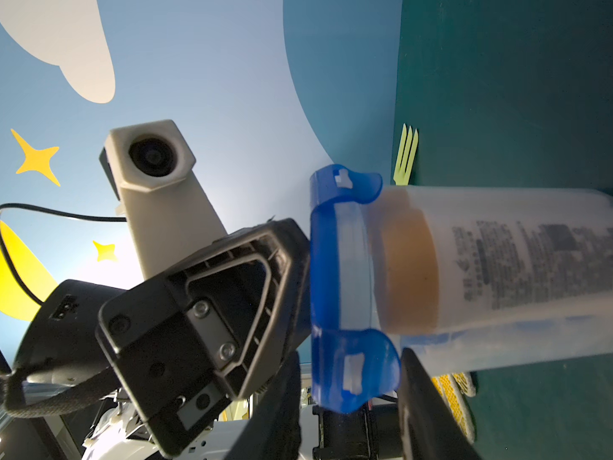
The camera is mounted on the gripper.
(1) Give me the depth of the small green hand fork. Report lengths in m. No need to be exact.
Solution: 0.44 m
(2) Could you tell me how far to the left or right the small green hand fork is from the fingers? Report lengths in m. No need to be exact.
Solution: 0.10 m right
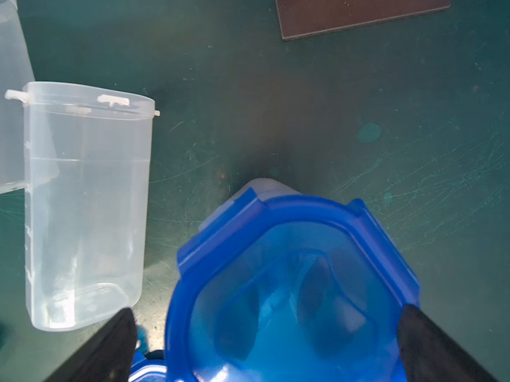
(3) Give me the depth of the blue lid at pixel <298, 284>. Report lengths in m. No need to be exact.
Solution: 0.11 m
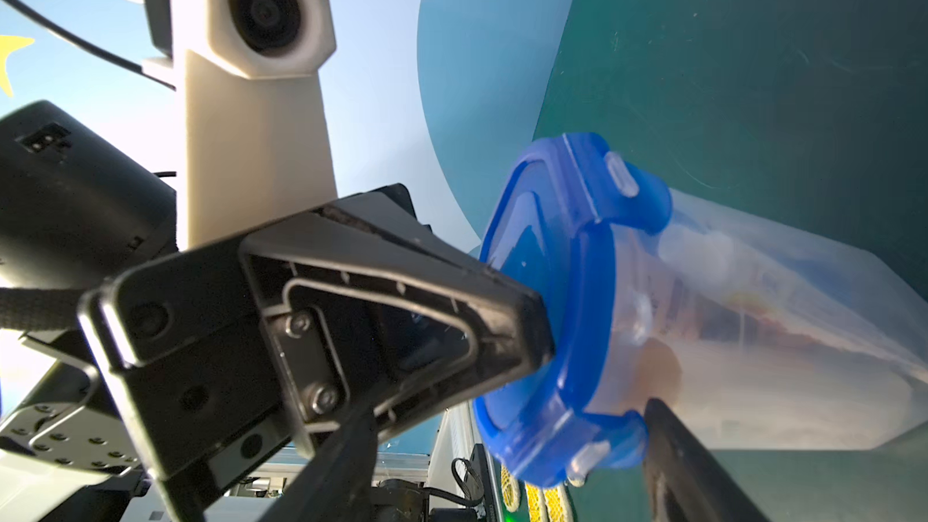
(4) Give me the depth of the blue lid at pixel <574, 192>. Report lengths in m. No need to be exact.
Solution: 0.10 m
